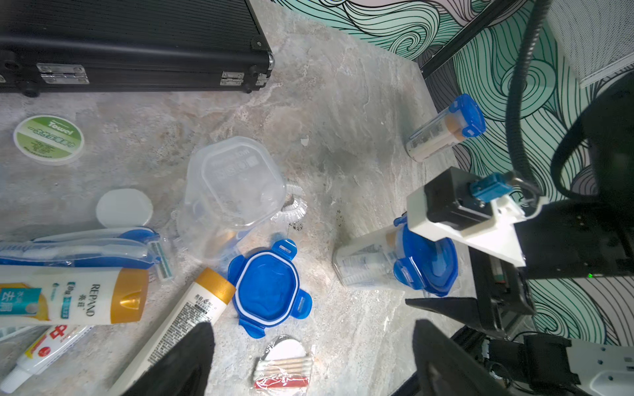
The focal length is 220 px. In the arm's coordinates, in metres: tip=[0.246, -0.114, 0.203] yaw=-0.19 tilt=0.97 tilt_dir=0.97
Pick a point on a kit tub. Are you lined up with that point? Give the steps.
Kit tub: at (367, 261)
Going straight down, the gripper lands at: (224, 310)
Gap right in the image ≈ 0.155 m
Gap up in the image ≈ 0.053 m
Image right, in the arm's axes = (cos(yaw), sin(yaw)) = (cos(-0.19), sin(-0.19)) = (0.982, -0.189)
Image up, in the arm's axes = (-sin(yaw), cos(yaw)) = (0.189, 0.982)
Move = gap right × image right + gap up × image up = 0.155 × (0.982, -0.189) + 0.053 × (0.189, 0.982) = (0.162, 0.023) m
Target = tip + move = (0.246, -0.114) + (0.162, 0.023) = (0.408, -0.091) m
Length of the move = √(0.162² + 0.023²) = 0.164 m
Lined up (within 0.02 m)? 0.164 ≥ 0.02, so no
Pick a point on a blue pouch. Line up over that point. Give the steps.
Blue pouch: at (86, 247)
Going straight down, the gripper lands at: (224, 310)
Gap right in the image ≈ -0.127 m
Gap up in the image ≈ 0.052 m
Image right, in the arm's axes = (cos(yaw), sin(yaw)) = (cos(-0.19), sin(-0.19)) = (0.982, -0.189)
Image up, in the arm's axes = (-sin(yaw), cos(yaw)) = (0.189, 0.982)
Move = gap right × image right + gap up × image up = -0.127 × (0.982, -0.189) + 0.052 × (0.189, 0.982) = (-0.115, 0.075) m
Target = tip + move = (0.246, -0.114) + (-0.115, 0.075) = (0.131, -0.039) m
Length of the move = √((-0.115)² + 0.075²) = 0.137 m
Lined up already (within 0.02 m)? 0.137 ≥ 0.02, so no
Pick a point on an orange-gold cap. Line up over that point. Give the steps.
Orange-gold cap: at (216, 285)
Going straight down, the gripper lands at: (224, 310)
Gap right in the image ≈ -0.017 m
Gap up in the image ≈ 0.024 m
Image right, in the arm's axes = (cos(yaw), sin(yaw)) = (cos(-0.19), sin(-0.19)) = (0.982, -0.189)
Image up, in the arm's axes = (-sin(yaw), cos(yaw)) = (0.189, 0.982)
Move = gap right × image right + gap up × image up = -0.017 × (0.982, -0.189) + 0.024 × (0.189, 0.982) = (-0.012, 0.027) m
Target = tip + move = (0.246, -0.114) + (-0.012, 0.027) = (0.234, -0.087) m
Length of the move = √((-0.012)² + 0.027²) = 0.030 m
Lined up already (within 0.02 m)? 0.030 ≥ 0.02, so no
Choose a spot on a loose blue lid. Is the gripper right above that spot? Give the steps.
Loose blue lid: at (267, 291)
Going straight down, the gripper lands at: (224, 310)
Gap right in the image ≈ 0.048 m
Gap up in the image ≈ 0.020 m
Image right, in the arm's axes = (cos(yaw), sin(yaw)) = (cos(-0.19), sin(-0.19)) = (0.982, -0.189)
Image up, in the arm's axes = (-sin(yaw), cos(yaw)) = (0.189, 0.982)
Move = gap right × image right + gap up × image up = 0.048 × (0.982, -0.189) + 0.020 × (0.189, 0.982) = (0.051, 0.011) m
Target = tip + move = (0.246, -0.114) + (0.051, 0.011) = (0.297, -0.103) m
Length of the move = √(0.051² + 0.011²) = 0.052 m
Lined up (within 0.02 m)? 0.052 ≥ 0.02, so no
